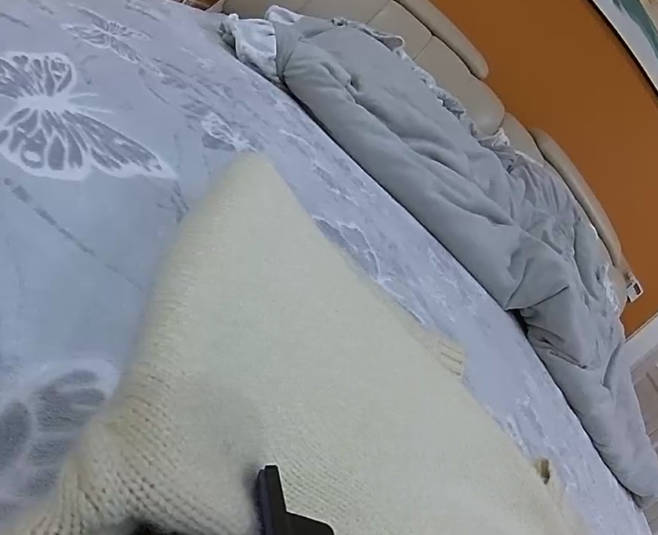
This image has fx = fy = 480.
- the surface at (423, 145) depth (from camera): 88 cm.
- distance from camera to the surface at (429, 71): 145 cm.
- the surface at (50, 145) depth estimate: 18 cm.
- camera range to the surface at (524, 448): 39 cm.
